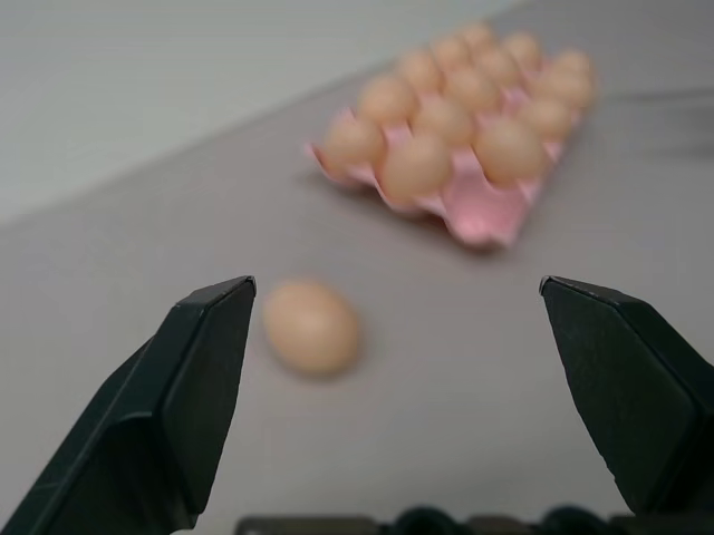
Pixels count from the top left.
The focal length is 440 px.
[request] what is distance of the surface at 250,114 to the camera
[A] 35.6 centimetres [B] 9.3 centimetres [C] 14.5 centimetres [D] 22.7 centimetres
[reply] A
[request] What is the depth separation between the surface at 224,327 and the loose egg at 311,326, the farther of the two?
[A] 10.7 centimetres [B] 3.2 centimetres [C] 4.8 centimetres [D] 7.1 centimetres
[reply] A
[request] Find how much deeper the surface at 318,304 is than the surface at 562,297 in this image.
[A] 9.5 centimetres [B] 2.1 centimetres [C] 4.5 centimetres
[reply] A
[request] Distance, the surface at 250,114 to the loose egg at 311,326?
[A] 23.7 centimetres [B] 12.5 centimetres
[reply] A
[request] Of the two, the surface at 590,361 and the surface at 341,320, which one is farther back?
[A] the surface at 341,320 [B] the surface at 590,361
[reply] A
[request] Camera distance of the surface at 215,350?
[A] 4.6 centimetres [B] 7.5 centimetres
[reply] B
